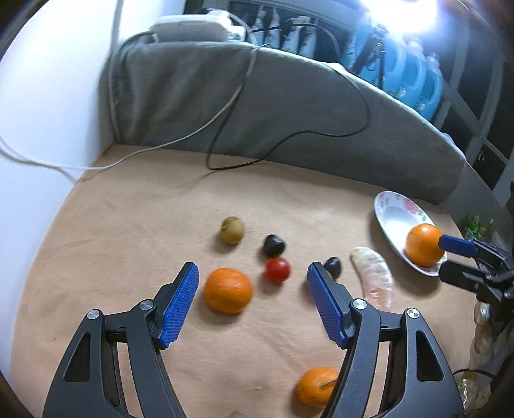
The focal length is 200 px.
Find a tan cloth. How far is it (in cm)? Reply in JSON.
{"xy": [129, 224], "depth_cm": 19.4}
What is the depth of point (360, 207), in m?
0.30
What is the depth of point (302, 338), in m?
0.15
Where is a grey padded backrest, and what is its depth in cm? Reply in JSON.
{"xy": [168, 87], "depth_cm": 23.8}
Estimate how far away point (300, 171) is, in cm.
33.7
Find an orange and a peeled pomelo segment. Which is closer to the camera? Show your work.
Orange: pixel (229, 291), depth ~ 14.3 cm
Peeled pomelo segment: pixel (373, 272), depth ~ 19.5 cm
Depths: 14.3 < 19.5
Closer: orange
